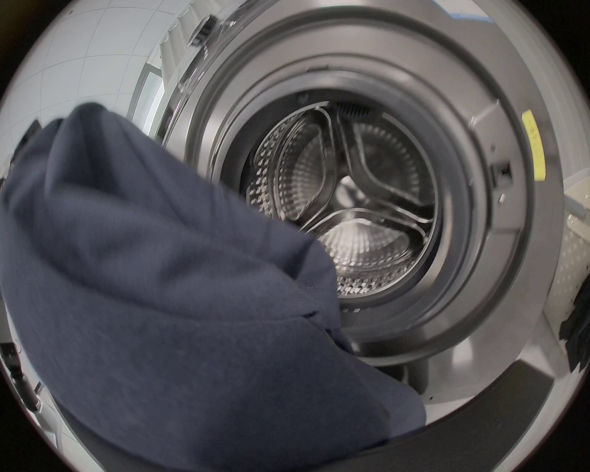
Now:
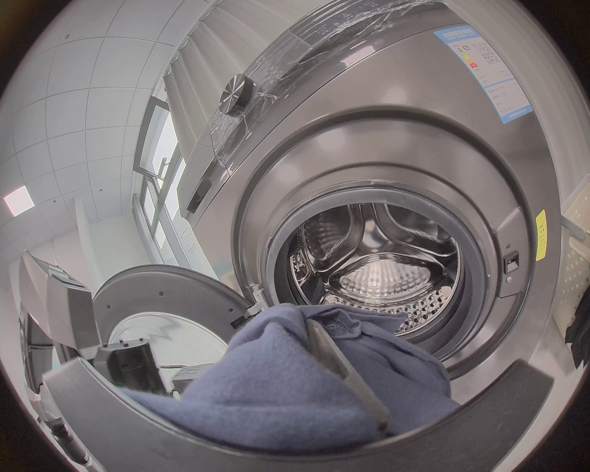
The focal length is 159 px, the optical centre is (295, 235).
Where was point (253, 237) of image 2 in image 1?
[201, 159]
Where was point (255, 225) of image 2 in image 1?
[202, 144]
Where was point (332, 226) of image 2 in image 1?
[304, 180]
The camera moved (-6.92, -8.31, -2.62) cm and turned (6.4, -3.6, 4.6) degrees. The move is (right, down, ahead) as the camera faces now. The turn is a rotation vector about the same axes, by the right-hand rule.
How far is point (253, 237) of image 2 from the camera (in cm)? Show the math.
Same point in image 1: (201, 159)
Lens distortion: too large to triangulate
Estimated depth ≈ 24.9 cm
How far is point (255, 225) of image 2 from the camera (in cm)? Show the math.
Same point in image 1: (202, 144)
Lens distortion: too large to triangulate
Estimated depth ≈ 23.9 cm
